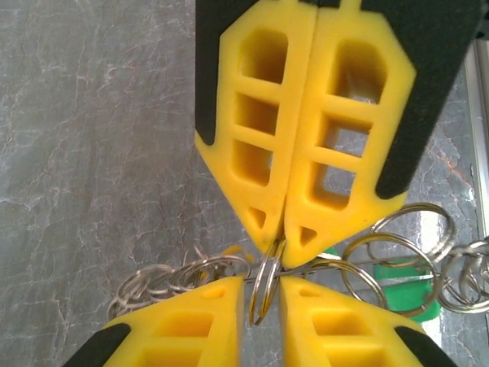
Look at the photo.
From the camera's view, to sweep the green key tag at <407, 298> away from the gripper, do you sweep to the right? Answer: yes
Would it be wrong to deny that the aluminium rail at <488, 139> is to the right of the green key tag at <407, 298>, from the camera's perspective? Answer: yes
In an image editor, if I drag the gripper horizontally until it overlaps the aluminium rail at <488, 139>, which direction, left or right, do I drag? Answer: right
